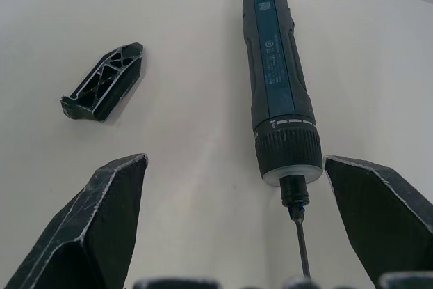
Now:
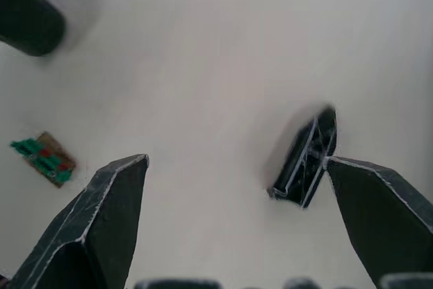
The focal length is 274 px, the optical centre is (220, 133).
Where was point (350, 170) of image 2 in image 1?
on the gripper
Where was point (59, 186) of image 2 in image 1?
out of view
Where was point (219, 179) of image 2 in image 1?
[4, 96]
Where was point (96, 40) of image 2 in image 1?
out of view
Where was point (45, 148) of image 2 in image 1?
out of view
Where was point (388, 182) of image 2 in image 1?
on the gripper
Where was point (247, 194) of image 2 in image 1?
[34, 108]
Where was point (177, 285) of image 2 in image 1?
on the gripper
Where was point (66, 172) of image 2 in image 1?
out of view
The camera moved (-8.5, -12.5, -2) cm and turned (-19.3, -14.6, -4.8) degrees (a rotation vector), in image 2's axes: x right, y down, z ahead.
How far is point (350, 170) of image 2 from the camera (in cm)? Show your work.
Same point in image 1: it moves with the camera, so can't triangulate
Depth ≈ 8.8 cm
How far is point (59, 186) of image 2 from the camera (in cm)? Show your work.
Same point in image 1: out of view, so can't triangulate
Depth ≈ 20.6 cm
